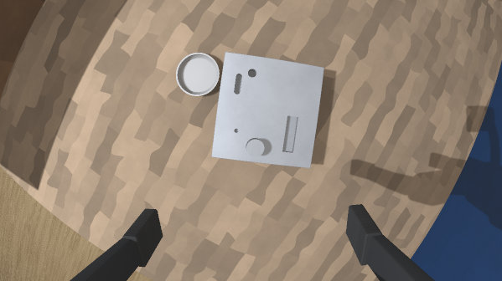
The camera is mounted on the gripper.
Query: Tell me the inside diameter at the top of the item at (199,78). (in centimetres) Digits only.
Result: 6.0
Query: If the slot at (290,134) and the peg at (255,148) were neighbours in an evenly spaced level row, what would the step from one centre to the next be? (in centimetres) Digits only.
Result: 5.3
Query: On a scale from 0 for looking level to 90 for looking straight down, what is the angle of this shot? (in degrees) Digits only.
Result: 82
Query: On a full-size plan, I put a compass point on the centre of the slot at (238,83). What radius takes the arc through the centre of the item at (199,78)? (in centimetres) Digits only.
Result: 6.1
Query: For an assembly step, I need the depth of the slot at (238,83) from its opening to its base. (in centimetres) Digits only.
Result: 1.0
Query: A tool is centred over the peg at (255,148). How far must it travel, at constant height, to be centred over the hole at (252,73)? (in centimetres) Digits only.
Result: 10.1
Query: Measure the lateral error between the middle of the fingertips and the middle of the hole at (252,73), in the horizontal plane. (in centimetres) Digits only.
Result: 11.4
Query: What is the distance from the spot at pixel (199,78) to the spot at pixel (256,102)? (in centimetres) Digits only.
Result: 9.7
